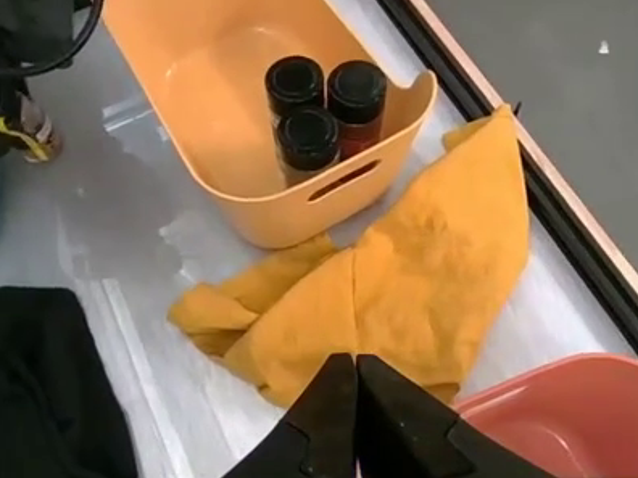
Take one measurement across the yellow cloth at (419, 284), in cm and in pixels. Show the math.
Real size ≈ 25.6 cm
Edges: (255, 385), (527, 219)
Size in the image = sqrt((527 - 255)^2 + (385 - 219)^2) = 319 px
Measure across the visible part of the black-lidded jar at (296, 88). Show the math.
Real size ≈ 4.1 cm
Edges: (268, 94), (323, 83)
Size in the image = sqrt((323 - 268)^2 + (94 - 83)^2) = 56 px
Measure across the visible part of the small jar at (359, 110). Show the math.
Real size ≈ 3.9 cm
Edges: (329, 110), (382, 110)
Size in the image = 382 - 329 = 53 px
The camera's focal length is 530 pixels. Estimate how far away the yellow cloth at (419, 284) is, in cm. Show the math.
Depth = focal length * real size / size in the image = 530 * 25.6 / 319 = 42.5 cm
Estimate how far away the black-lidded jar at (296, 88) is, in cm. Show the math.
Depth = focal length * real size / size in the image = 530 * 4.1 / 56 = 38.8 cm
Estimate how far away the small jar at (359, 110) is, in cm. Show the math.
Depth = focal length * real size / size in the image = 530 * 3.9 / 53 = 39.0 cm
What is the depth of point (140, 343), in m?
0.430
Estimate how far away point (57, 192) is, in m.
0.489
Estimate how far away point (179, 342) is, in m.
0.430
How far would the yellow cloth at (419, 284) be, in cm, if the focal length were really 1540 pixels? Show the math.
Depth = focal length * real size / size in the image = 1540 * 25.6 / 319 = 123.6 cm
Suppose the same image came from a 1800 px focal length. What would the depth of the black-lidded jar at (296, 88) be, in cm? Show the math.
Depth = focal length * real size / size in the image = 1800 * 4.1 / 56 = 131.8 cm
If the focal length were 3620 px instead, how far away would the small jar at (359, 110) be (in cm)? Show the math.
Depth = focal length * real size / size in the image = 3620 * 3.9 / 53 = 266.4 cm
